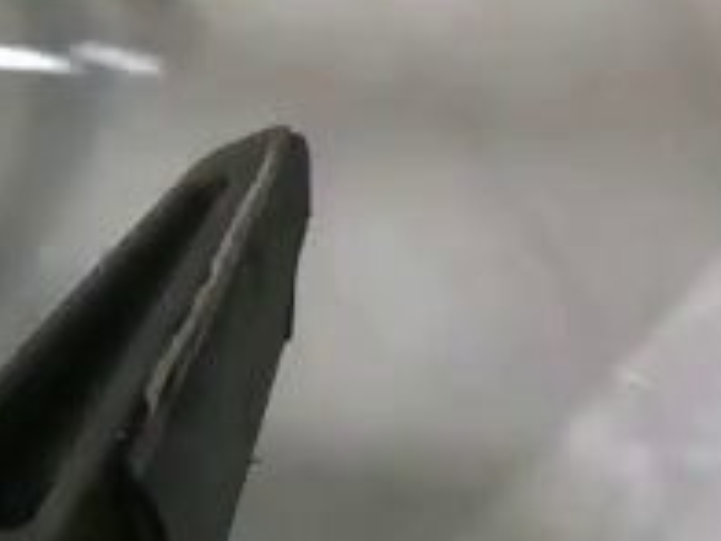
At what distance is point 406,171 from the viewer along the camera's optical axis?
803 millimetres

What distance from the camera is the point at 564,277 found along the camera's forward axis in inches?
36.13

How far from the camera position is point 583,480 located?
3.448ft

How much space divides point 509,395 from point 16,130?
0.430 meters

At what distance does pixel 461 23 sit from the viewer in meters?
0.762

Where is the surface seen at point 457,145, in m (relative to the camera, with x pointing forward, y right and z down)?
(0.809, 0.066, -0.083)

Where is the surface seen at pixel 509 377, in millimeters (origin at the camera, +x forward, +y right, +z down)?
(947, 118, 83)

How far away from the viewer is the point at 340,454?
35.89 inches

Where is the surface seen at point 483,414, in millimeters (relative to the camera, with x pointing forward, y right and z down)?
(958, 99, 112)

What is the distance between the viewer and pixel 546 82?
81.5 centimetres

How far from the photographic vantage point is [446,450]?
0.962 m

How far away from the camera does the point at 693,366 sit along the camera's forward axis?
1.047 meters

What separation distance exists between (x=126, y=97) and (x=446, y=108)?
199 millimetres

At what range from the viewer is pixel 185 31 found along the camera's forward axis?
0.696m
